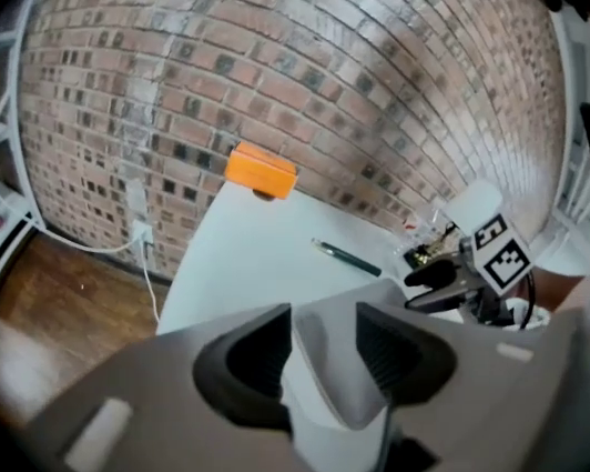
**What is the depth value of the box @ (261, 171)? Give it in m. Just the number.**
0.356

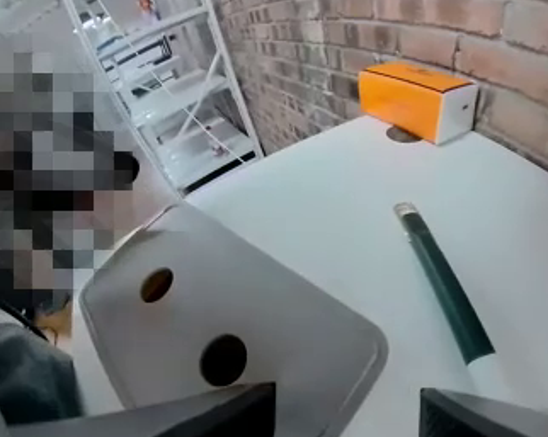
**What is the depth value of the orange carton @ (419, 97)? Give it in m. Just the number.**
0.288

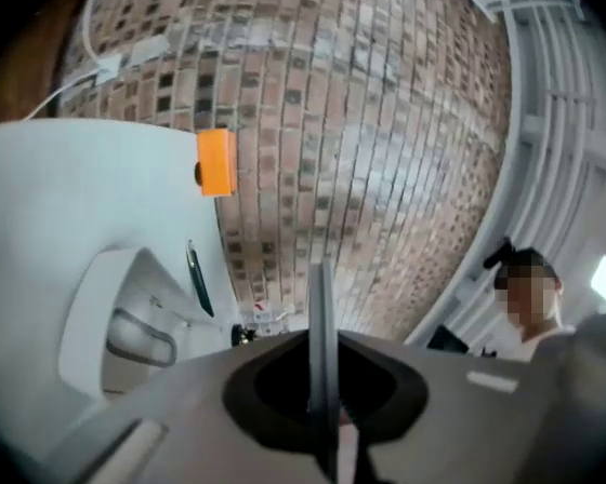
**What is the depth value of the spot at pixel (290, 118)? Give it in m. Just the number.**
0.398

